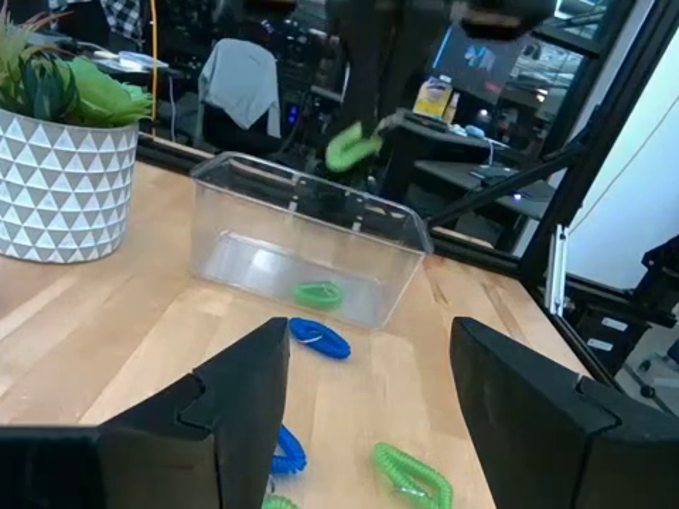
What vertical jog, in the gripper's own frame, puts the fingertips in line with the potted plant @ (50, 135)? 0.026 meters up
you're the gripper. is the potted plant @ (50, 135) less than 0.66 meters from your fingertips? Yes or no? Yes
